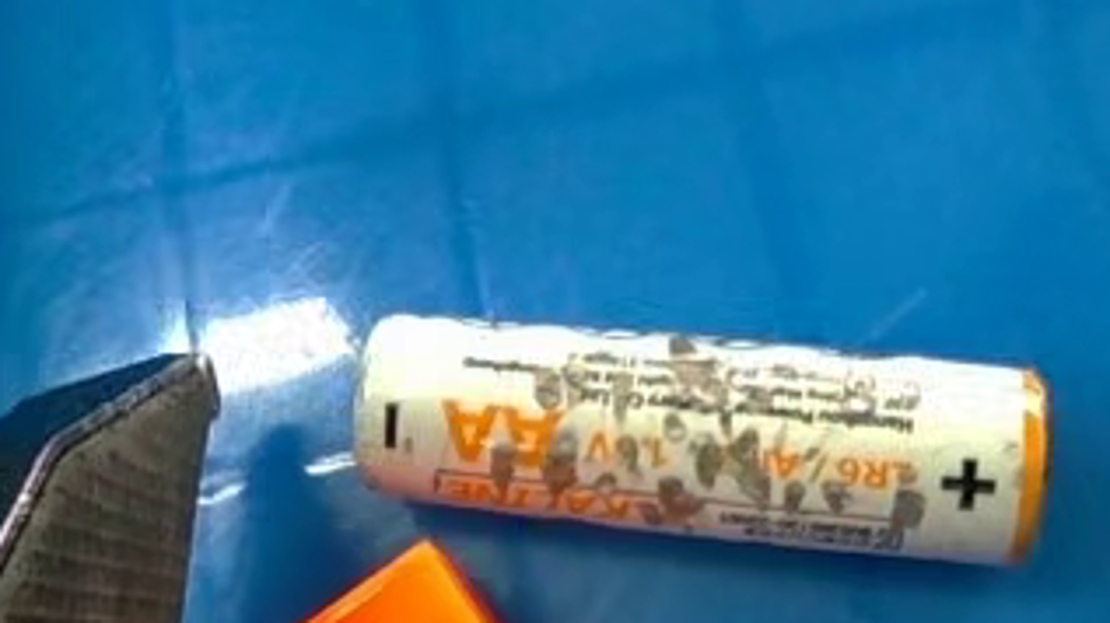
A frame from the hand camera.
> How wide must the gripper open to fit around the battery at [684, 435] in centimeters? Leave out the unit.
1.5
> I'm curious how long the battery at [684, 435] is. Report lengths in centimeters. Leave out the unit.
5.0
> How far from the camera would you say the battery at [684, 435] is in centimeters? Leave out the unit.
10.2
